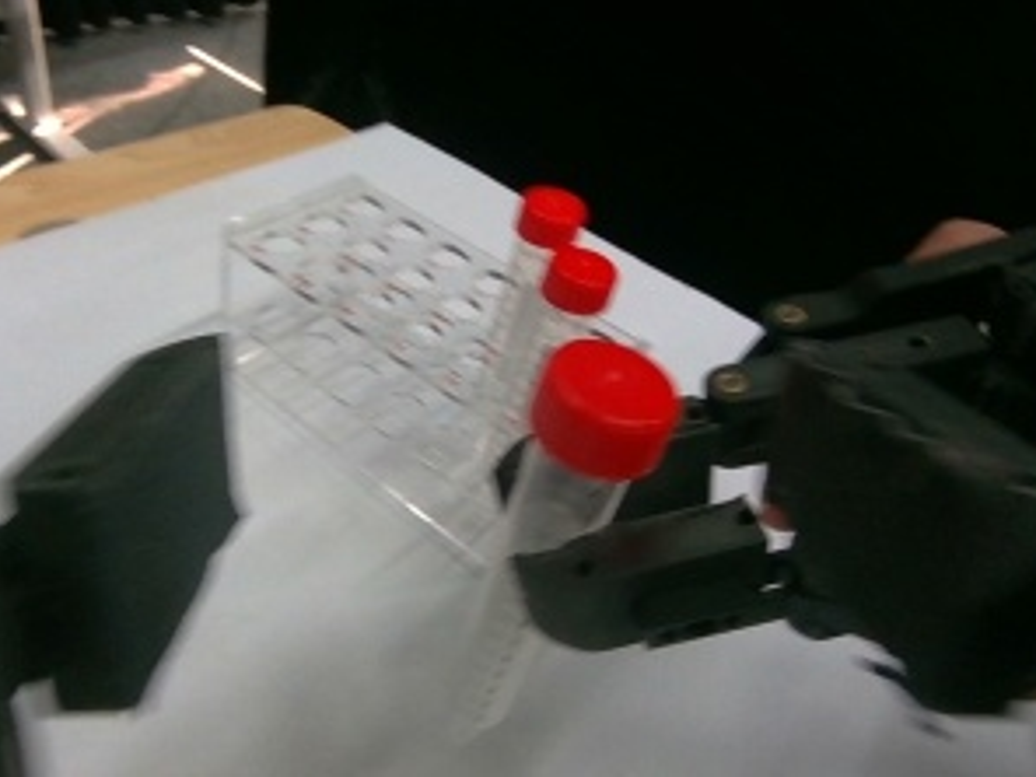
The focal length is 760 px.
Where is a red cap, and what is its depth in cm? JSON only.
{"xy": [607, 404], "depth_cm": 10.7}
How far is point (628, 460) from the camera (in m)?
0.11
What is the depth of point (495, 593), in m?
0.15
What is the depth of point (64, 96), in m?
1.80
